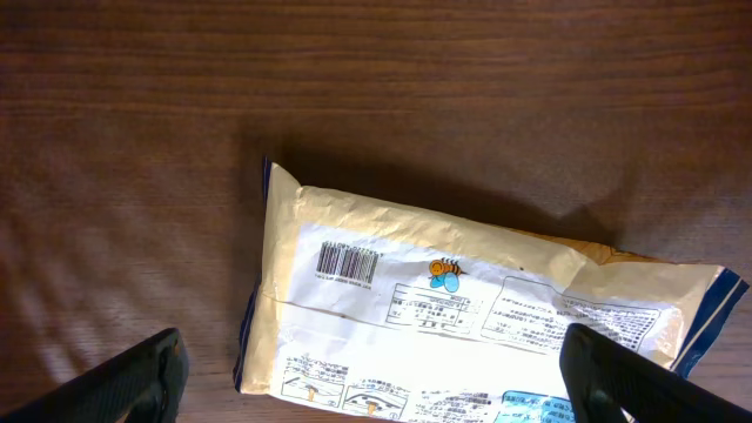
Query: How long is the barcode physically? Report lengths in cm. Format: JSON
Result: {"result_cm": 2.4}
